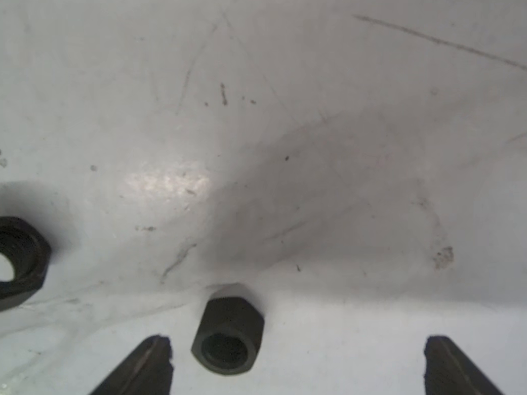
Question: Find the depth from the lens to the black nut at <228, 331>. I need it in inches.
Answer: about 4.1 inches

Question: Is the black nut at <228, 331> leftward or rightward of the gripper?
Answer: left

